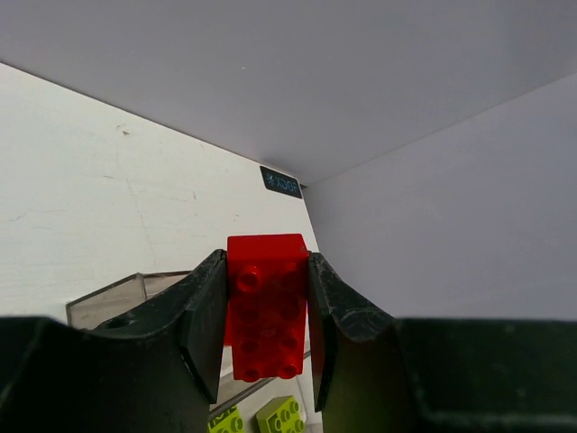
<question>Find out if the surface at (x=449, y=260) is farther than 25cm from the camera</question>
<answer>Yep.</answer>
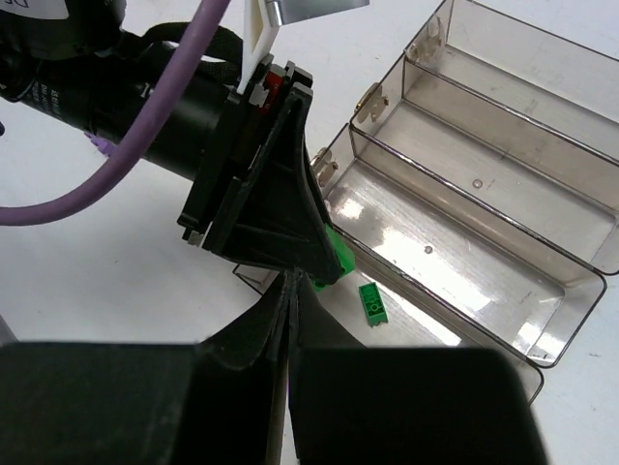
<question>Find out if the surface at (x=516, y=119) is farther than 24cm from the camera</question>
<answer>Yep.</answer>
